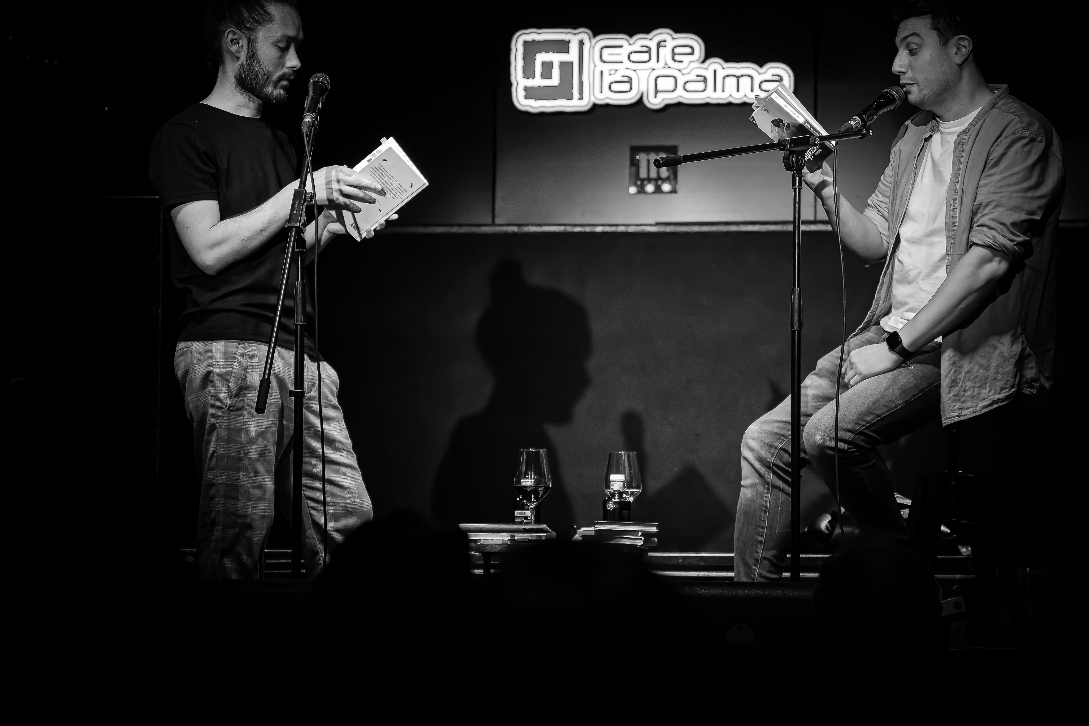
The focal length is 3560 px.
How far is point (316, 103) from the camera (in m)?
8.121
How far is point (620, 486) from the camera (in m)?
8.404
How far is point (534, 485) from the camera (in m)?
8.057
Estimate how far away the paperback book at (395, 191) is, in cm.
816.0
